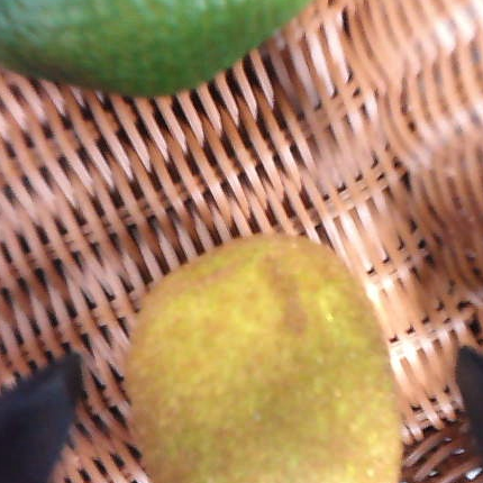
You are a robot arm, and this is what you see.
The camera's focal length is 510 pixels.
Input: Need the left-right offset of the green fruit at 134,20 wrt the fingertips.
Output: left: 1.0 in
